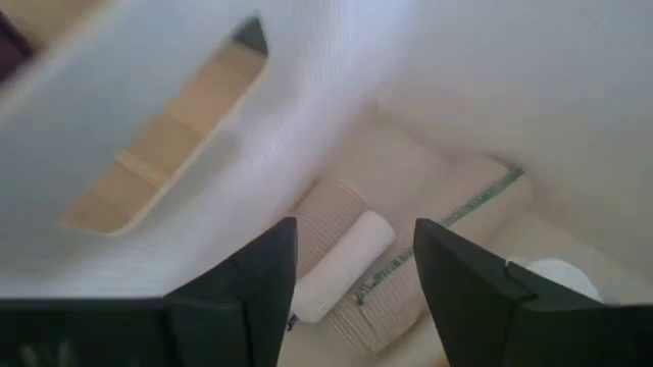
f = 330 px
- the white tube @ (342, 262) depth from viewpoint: 8.5 inches
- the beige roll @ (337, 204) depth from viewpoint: 9.4 inches
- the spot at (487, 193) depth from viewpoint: 9.0 inches
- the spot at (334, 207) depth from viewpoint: 9.3 inches
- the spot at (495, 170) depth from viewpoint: 9.3 inches
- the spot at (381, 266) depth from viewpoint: 8.4 inches
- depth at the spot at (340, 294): 8.4 inches
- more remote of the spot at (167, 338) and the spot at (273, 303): the spot at (273, 303)
